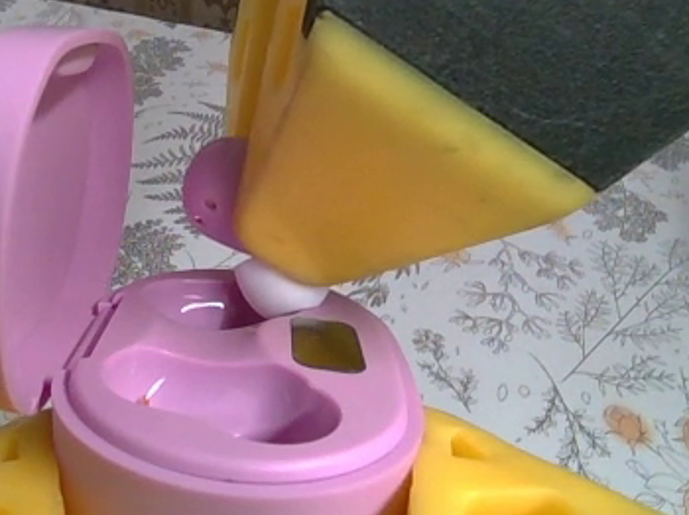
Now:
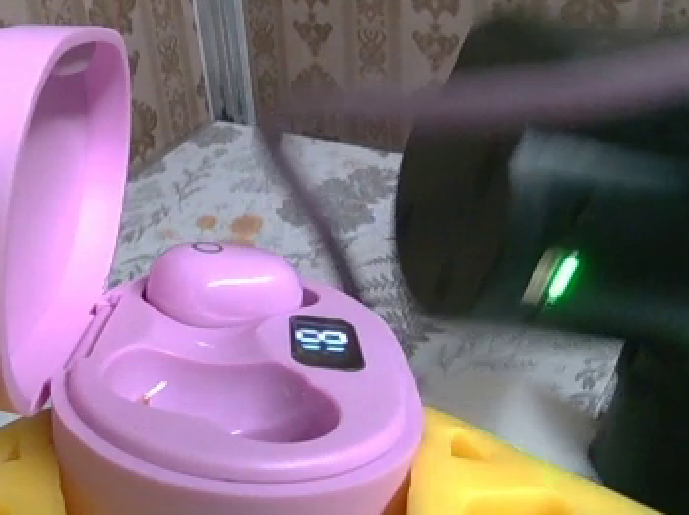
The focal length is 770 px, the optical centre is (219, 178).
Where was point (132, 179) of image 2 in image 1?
out of view
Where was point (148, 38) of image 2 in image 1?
out of view
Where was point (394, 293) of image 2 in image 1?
[183, 169]
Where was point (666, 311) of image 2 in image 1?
moved
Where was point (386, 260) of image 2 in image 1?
[174, 135]
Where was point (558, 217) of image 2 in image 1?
moved
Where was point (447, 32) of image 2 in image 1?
out of view
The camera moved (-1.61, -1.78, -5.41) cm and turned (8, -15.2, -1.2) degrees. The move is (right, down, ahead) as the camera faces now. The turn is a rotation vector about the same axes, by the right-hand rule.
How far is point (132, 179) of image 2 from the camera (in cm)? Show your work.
In image 1: out of view, so can't triangulate
Depth by eye ≈ 79.5 cm
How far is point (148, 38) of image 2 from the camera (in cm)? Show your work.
In image 1: out of view, so can't triangulate
Depth by eye ≈ 83.5 cm
